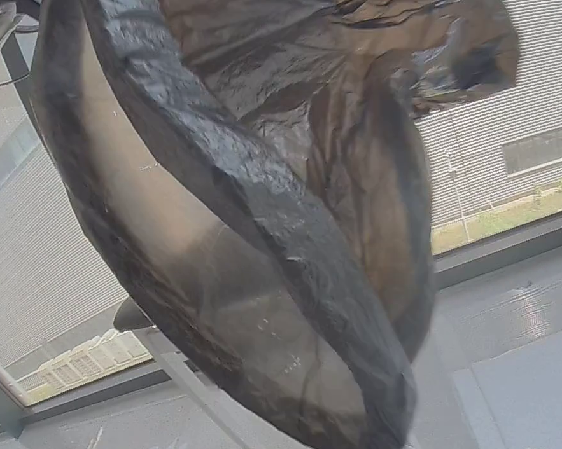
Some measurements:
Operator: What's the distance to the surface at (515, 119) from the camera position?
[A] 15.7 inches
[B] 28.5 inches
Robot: B
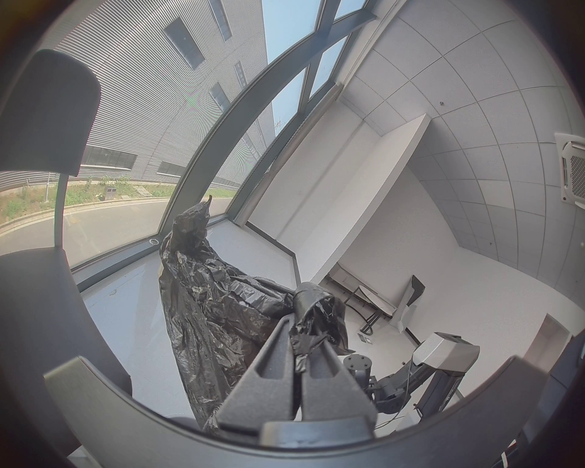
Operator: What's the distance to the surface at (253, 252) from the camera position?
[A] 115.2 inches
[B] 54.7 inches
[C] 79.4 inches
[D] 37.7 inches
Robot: C
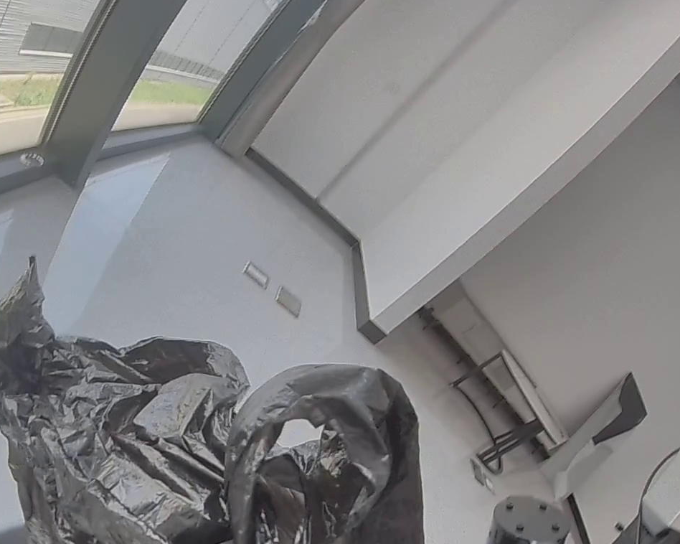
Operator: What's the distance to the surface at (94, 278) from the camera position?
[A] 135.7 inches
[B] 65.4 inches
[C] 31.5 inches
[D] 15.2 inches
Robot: C
